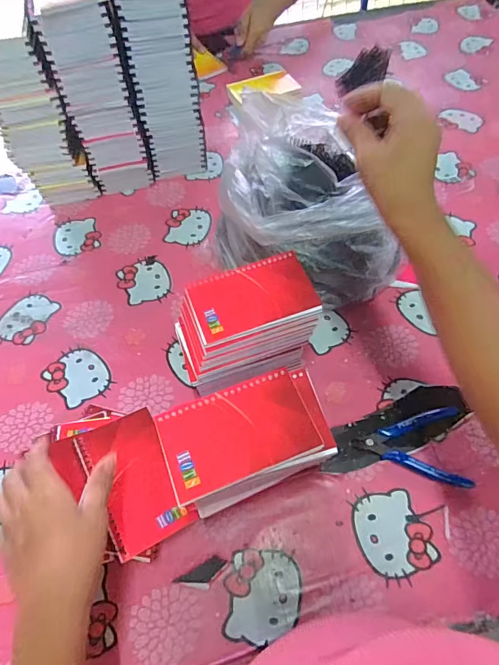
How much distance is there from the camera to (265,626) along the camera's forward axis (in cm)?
40.9

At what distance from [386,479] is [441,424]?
0.092 m

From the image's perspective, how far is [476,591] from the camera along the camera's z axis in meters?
0.414

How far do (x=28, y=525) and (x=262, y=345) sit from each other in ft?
0.865

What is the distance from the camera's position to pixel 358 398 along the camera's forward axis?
0.522 m

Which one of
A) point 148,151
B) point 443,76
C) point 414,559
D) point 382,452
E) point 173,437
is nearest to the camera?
point 173,437

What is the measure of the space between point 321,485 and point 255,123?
0.490m

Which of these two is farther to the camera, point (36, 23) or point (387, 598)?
point (36, 23)

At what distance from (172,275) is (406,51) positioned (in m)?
0.788

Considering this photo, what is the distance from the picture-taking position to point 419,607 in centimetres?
41.0

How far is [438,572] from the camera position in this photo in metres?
0.425

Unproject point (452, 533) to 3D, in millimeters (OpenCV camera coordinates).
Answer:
(205, 203, 443)

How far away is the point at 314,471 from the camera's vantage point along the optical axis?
48.3cm

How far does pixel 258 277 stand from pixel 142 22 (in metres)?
0.385

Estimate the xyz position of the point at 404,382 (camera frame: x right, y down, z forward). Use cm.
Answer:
(18.9, 6.1, 53.0)

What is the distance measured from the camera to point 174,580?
42.9 centimetres

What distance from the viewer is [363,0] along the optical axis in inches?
62.75

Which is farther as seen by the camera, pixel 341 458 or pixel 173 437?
pixel 341 458

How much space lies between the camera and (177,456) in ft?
1.223

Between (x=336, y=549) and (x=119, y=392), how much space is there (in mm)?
305

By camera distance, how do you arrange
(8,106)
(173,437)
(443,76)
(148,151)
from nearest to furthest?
(173,437) < (8,106) < (148,151) < (443,76)

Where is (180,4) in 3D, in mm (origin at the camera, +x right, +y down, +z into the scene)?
(-89, -426, 544)

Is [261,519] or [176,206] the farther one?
[176,206]
